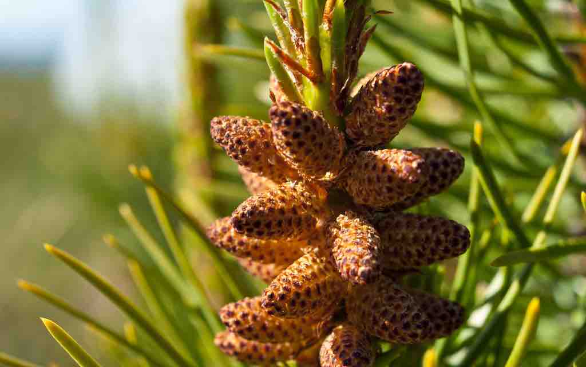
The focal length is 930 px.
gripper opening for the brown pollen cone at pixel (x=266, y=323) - 0.5 cm.
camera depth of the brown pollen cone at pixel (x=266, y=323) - 10.7 cm.
